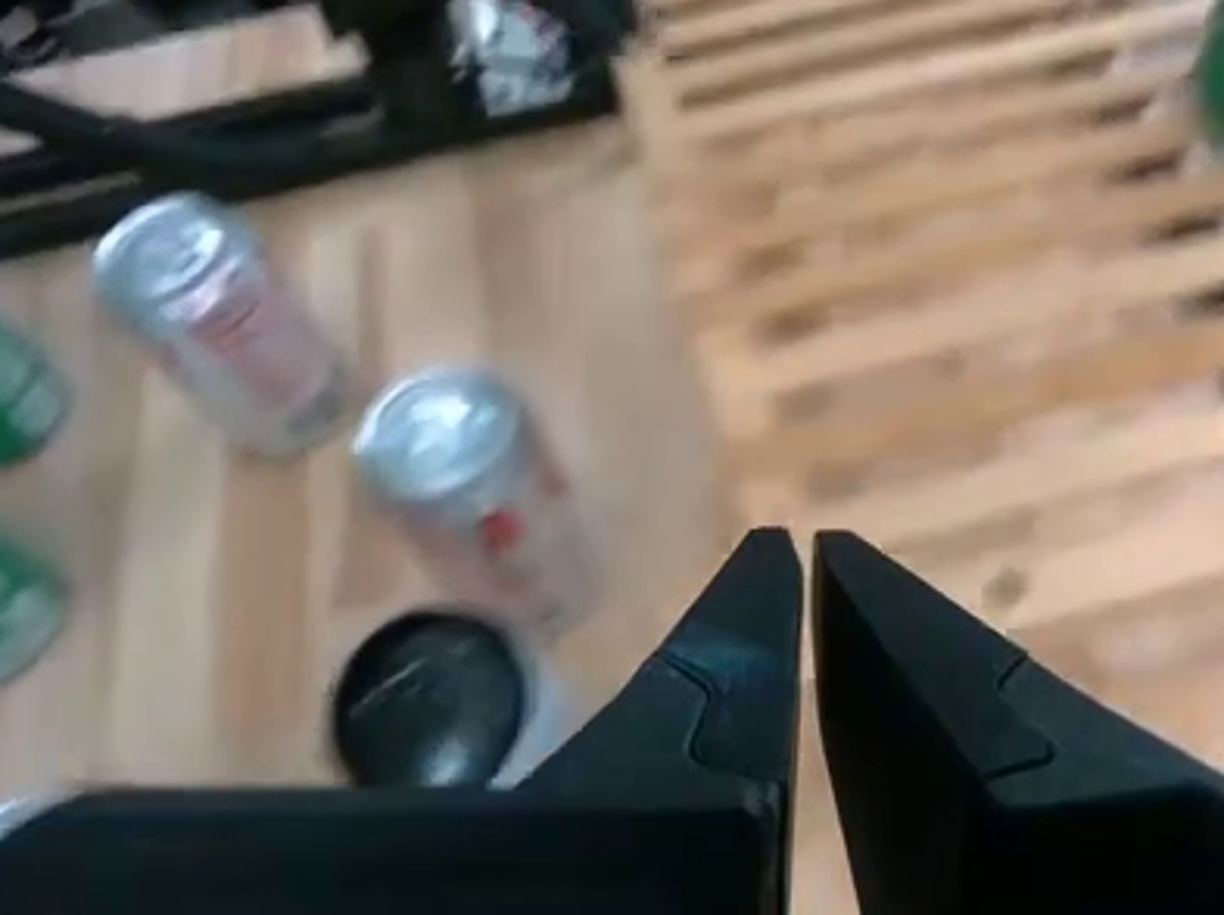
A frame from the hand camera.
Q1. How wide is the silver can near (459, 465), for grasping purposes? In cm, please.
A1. 5.5 cm or so.

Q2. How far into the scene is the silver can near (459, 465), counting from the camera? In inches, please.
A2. Roughly 13.4 in.

